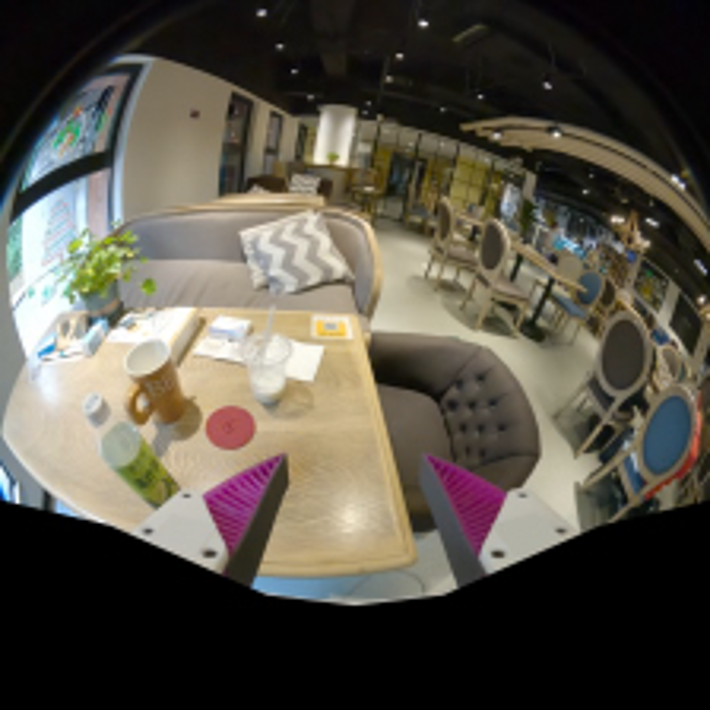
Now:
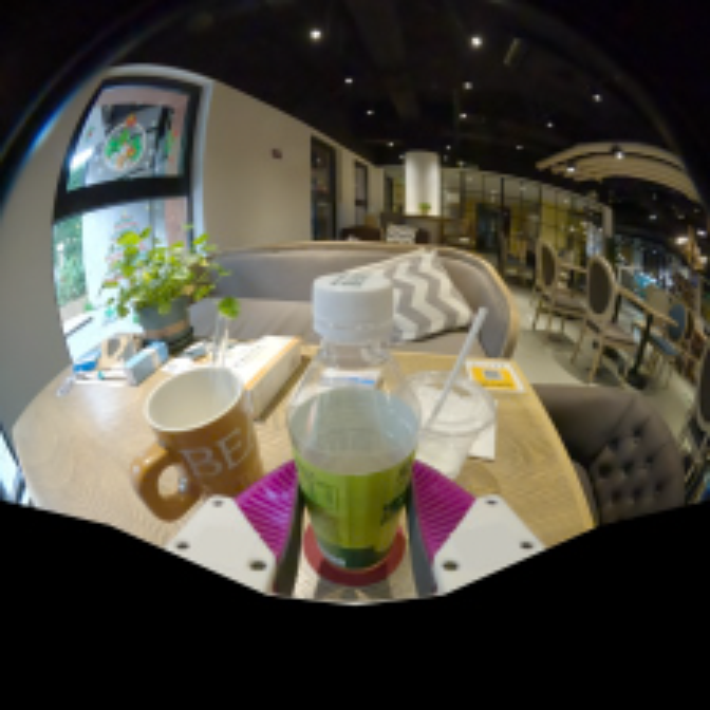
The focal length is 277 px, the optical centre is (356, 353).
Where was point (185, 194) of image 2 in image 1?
[108, 166]
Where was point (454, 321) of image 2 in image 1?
[330, 275]
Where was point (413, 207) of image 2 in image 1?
[322, 157]
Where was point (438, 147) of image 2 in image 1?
[358, 103]
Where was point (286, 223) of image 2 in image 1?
[195, 178]
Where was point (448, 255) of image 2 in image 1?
[333, 216]
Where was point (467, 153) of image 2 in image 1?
[388, 109]
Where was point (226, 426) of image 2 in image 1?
[165, 368]
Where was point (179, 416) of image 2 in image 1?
[138, 369]
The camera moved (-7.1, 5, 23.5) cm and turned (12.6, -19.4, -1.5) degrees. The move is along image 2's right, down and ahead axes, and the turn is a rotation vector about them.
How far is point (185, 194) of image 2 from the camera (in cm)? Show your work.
Match in image 1: (108, 166)
Lens distortion: too large to triangulate
Depth: about 142.5 cm
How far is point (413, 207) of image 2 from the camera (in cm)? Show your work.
Match in image 1: (322, 157)
Lens distortion: too large to triangulate
Depth: about 431.5 cm
